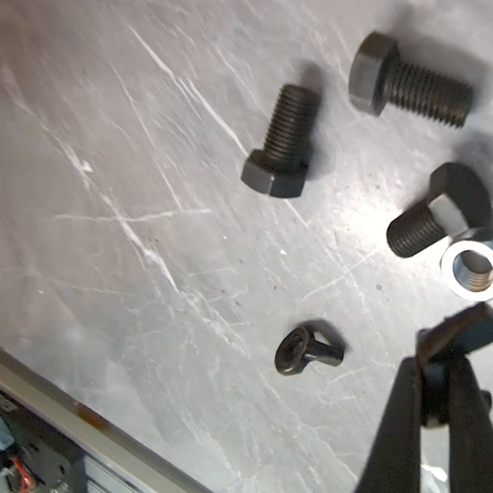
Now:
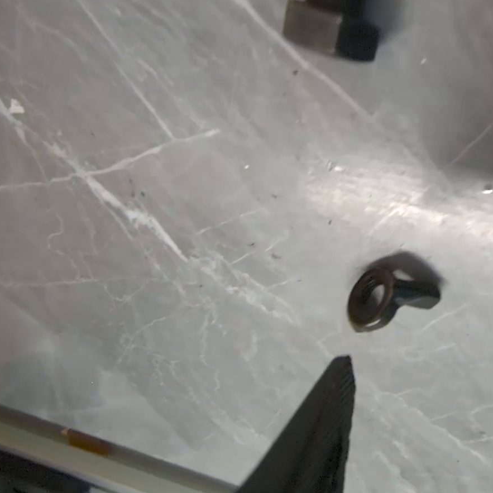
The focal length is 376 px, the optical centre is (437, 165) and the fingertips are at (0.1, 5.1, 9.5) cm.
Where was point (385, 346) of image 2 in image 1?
[306, 387]
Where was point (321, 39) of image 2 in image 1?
[262, 186]
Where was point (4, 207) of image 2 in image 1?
[66, 229]
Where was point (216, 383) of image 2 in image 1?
[187, 389]
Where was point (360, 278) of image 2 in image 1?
[290, 333]
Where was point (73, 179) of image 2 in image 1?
[113, 221]
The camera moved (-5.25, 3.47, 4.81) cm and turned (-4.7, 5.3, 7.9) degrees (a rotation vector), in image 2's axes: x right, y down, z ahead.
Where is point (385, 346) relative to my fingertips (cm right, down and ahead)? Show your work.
Match in image 1: (306, 387)
Lens distortion: small
Corrected for the turn = (306, 387) rotated by (4.7, -5.3, -7.9) degrees = (303, 371)
Parallax in x = 303 − 385 = -82 px
Pixels from centre = 303 − 437 = -134 px
Depth = (focal length × move right − pixels from centre × move ahead) / parallax = (376 × (-5.25) − (-134) × 4.81) / (-82) = (-1974 − (-644.54)) / (-82) = -1329.46 / (-82) = 16.2 cm
Right of the camera ≈ -2.2 cm
Down from the camera ≈ 7.2 cm
From the fingertips = (right, down, depth) − fingertips = (-2.2, 7.2, 16.2) − (0.1, 5.1, 9.5) = (-2.3, 2.1, 6.7) cm
Would closing now pinch that exact spot? no
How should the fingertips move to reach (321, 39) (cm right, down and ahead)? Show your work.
Match in image 1: (262, 186)
Lens distortion: small
Corrected for the turn = (262, 186) rotated by (4.7, -5.3, -7.9) degrees = (221, 183)
Parallax in y = 183 − 39 = 144 px
Pixels from centre = 183 − 165 = 18 px
Depth = (focal length × move down − pixels from centre × move ahead) / parallax = (376 × 3.47 − 18 × 4.81) / 144 = (1304.72 − 86.58) / 144 = 1218.14 / 144 = 8.5 cm
Right of the camera ≈ -2.6 cm
Down from the camera ≈ -2.6 cm
From the fingertips = (right, down, depth) − fingertips = (-2.6, -2.6, 8.5) − (0.1, 5.1, 9.5) = (-2.7, -7.7, -1.0) cm
Would closing now pinch that exact spot? no
